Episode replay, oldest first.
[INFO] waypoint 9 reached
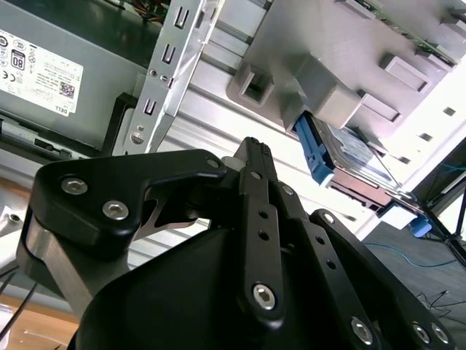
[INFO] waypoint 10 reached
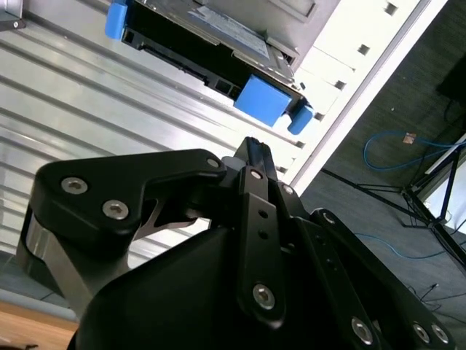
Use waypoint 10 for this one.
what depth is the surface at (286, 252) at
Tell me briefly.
9.4 centimeters, roughly.
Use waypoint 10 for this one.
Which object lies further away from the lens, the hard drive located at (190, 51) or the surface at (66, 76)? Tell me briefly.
Farther: the surface at (66, 76)
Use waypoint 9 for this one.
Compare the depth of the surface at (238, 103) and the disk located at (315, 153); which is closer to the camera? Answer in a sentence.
The disk located at (315, 153) is nearer the lens.
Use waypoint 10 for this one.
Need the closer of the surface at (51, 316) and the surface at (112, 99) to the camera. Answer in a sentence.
The surface at (112, 99) sits closer.
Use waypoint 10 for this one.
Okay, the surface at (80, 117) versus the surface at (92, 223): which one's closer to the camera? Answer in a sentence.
Pretty sure it's the surface at (92, 223).
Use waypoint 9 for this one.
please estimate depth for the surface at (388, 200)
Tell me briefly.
Depth: 24.9 centimeters.
